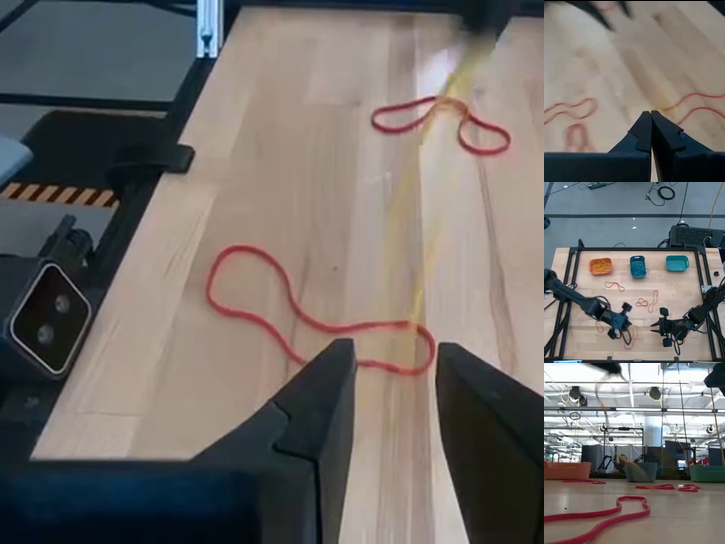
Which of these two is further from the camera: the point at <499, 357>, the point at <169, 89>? point at <169, 89>
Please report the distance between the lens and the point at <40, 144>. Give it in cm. 187.9
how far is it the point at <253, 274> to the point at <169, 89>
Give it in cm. 193.1
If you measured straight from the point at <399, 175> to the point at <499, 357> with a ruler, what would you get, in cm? 15.2
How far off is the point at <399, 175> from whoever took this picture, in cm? 33.9
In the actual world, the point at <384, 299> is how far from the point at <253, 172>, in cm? 14.3
